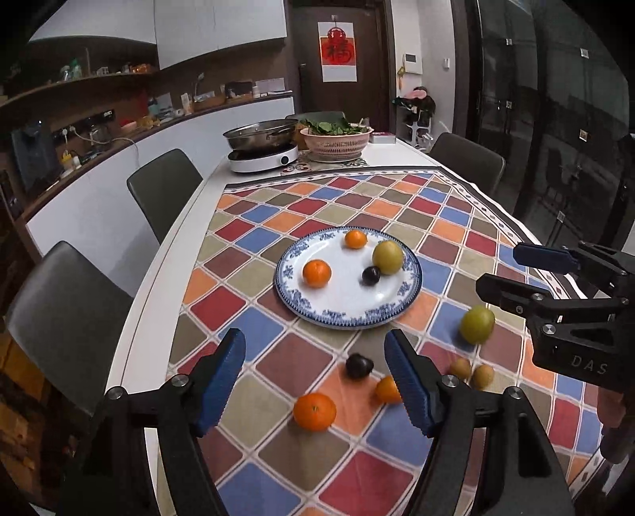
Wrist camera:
Operator: Please report the distance between the lens and the surface at 326,405. In millimeters, please. Return JSON.
Robot: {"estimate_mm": 200}
Operator: Could you work out the distance between the surface at 482,402 and the surface at 220,128? In millimeters, please. Return JSON.
Robot: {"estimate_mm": 2041}
Operator: What is the depth value of the surface at 184,288? In millimeters, please. Return JSON.
Robot: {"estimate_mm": 370}
Operator: How far are the surface at 273,255 and the surface at 141,247 from each other? In millimeters, please. Return JSON.
Robot: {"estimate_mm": 985}
